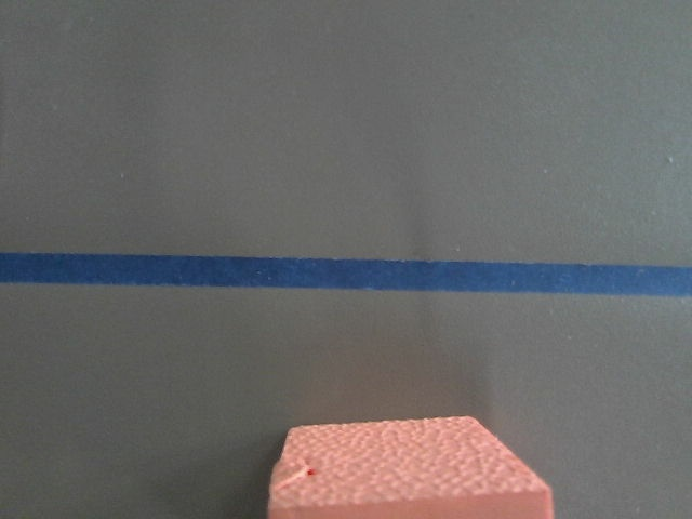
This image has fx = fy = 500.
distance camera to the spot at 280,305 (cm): 16
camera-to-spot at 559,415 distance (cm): 17
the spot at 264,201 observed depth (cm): 17
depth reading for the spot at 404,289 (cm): 17
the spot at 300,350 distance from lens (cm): 16
